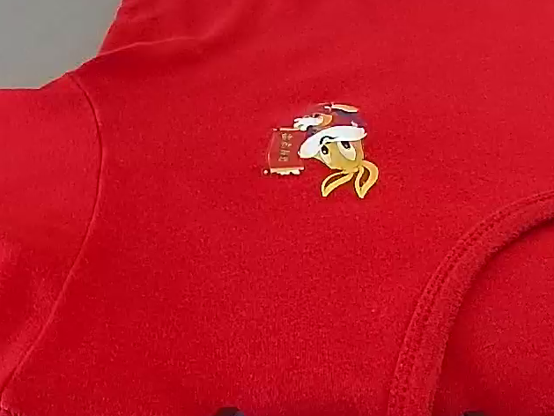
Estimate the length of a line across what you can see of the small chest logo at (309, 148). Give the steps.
Actual span ~ 3.5 cm
Edge pixels: (269, 145), (364, 152)
Apparent span = sqrt((364 - 269)**2 + (152 - 145)**2) = 95 px
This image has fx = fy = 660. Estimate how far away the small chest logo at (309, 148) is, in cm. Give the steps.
Depth = focal length * actual span / apparent span = 660 * 3.5 / 95 = 24.3 cm
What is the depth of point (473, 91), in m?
0.259
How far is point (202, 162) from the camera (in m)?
0.227
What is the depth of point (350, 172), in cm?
22.3
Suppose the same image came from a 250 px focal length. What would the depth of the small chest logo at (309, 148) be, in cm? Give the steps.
Depth = focal length * actual span / apparent span = 250 * 3.5 / 95 = 9.2 cm
